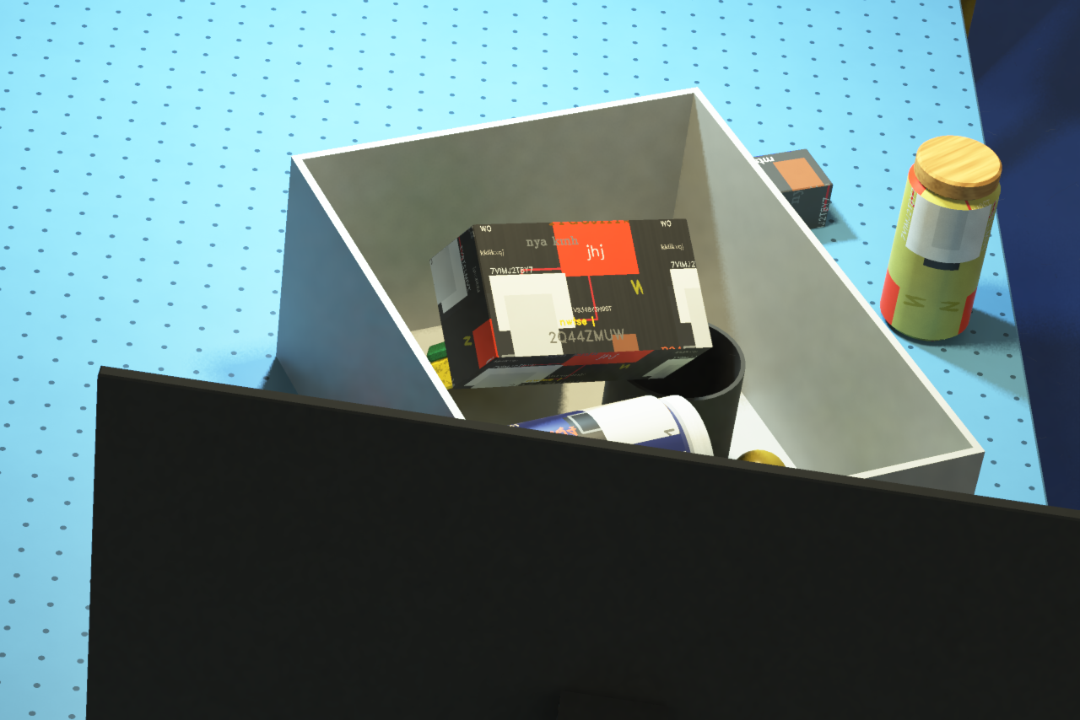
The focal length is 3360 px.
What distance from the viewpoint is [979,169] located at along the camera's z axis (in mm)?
2330

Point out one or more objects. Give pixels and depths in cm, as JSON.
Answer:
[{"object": "jar", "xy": [941, 238], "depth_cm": 234.1}]

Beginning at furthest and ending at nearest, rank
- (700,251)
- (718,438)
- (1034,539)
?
1. (700,251)
2. (718,438)
3. (1034,539)

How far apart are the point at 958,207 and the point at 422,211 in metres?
0.37

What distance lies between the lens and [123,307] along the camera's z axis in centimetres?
233.6

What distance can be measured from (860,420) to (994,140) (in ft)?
5.23

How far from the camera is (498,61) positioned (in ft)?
8.60

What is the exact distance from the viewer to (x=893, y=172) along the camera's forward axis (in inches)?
100.93

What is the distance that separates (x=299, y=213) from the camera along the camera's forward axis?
2.21m

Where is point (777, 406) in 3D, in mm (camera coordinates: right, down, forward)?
(162, 32, 2286)

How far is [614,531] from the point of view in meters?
1.62

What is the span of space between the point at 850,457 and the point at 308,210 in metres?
0.39

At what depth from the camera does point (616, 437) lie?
2.06m

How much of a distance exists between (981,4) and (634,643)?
7.807 feet

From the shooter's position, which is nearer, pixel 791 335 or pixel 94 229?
pixel 791 335

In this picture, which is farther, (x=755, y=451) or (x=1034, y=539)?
(x=755, y=451)

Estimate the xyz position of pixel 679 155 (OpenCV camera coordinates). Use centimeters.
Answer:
(9.8, -14.3, 234.7)

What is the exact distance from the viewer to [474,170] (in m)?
2.28
